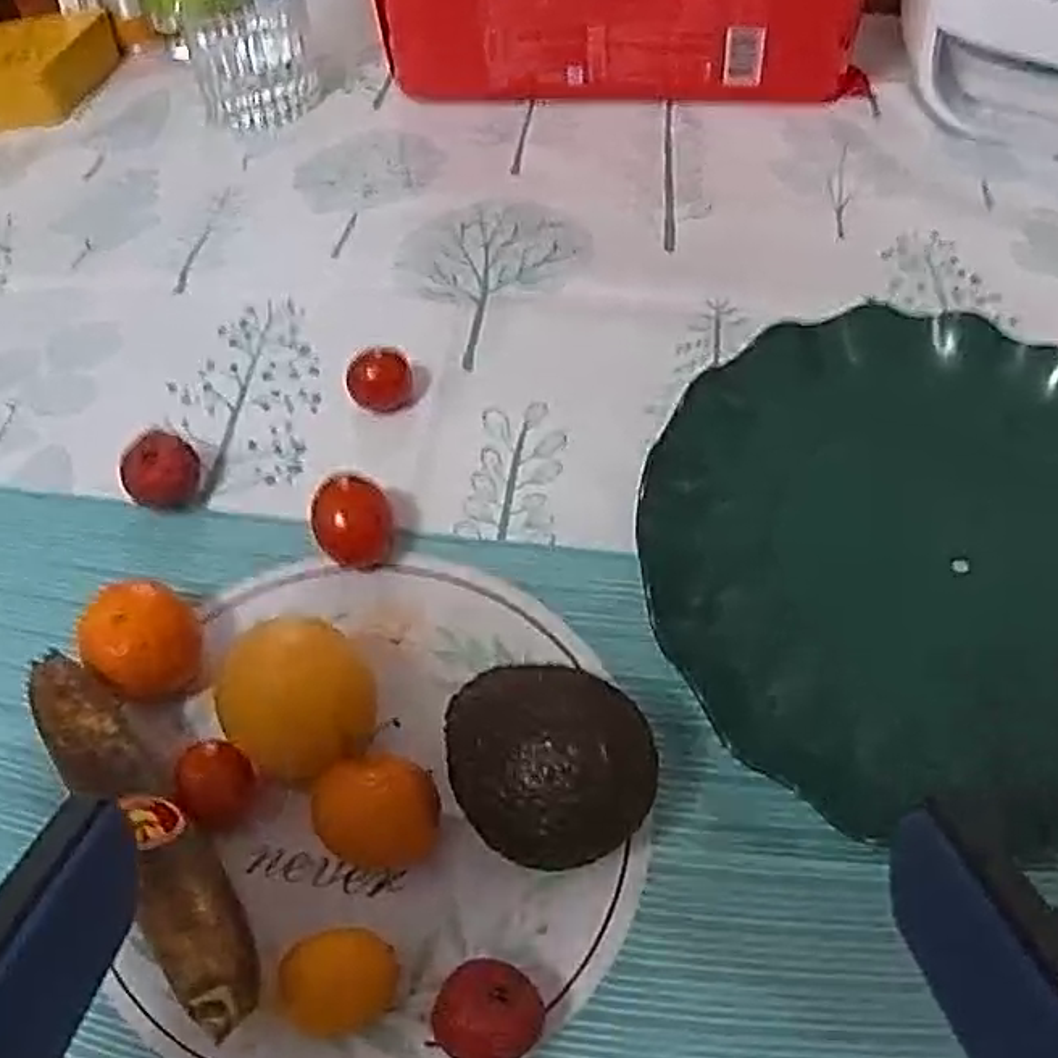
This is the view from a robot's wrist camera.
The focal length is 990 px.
### Give your best guess for how wide the avocado is.
2.4 inches

### distance from the white plate near [426, 621] to the avocado near [552, 752]?
3.9 inches

